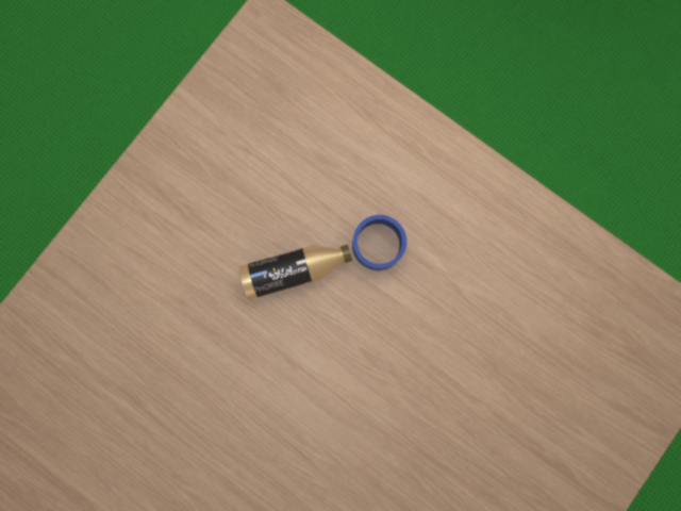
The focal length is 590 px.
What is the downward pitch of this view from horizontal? 83°
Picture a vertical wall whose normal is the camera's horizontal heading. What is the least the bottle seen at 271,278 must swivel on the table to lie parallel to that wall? 16°
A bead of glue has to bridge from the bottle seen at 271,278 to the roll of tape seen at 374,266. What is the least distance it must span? 0.007 m
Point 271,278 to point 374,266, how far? 0.172 m
